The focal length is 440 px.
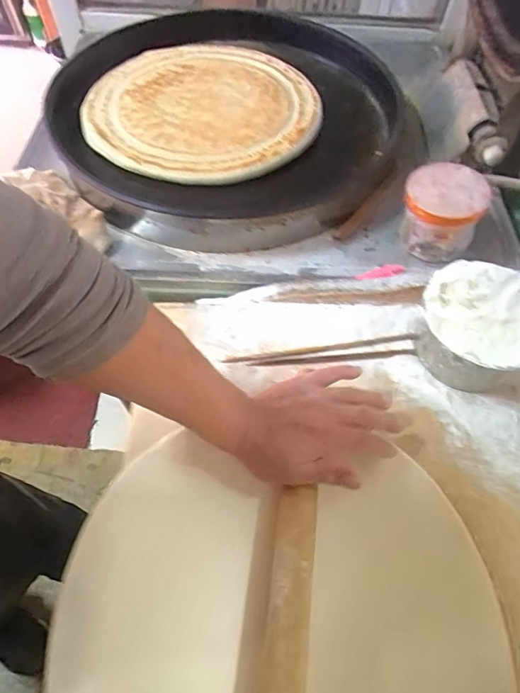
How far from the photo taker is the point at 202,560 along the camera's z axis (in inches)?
15.98

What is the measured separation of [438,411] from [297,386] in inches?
6.68

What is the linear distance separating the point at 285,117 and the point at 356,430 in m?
0.521

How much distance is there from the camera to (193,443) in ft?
1.463

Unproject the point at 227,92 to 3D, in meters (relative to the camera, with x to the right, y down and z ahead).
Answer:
(-0.056, -0.429, 0.739)

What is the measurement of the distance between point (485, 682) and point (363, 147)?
0.632 m

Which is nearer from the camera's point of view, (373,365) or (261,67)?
(373,365)

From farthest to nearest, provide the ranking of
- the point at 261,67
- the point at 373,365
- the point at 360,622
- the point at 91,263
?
the point at 261,67, the point at 373,365, the point at 360,622, the point at 91,263

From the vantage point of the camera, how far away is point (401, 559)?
1.330 ft

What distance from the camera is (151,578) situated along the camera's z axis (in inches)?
15.69

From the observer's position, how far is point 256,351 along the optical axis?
1.699 ft

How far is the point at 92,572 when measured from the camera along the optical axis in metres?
0.400

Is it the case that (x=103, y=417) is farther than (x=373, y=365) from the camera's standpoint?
Yes

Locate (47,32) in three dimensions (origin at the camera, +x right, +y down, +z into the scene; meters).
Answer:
(-1.096, -1.624, 2.262)

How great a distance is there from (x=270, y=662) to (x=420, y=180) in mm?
527

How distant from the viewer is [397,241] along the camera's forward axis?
1.933 ft

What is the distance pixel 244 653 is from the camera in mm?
351

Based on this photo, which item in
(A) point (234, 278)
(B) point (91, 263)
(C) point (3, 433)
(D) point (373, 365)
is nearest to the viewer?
(B) point (91, 263)

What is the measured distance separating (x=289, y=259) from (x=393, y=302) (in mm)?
154

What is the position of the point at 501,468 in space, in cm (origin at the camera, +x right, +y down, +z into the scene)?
(24.8, 12.5, 45.0)

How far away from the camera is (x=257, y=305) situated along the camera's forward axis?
551mm

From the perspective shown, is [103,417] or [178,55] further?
[103,417]

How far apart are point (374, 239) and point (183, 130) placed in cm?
34.0
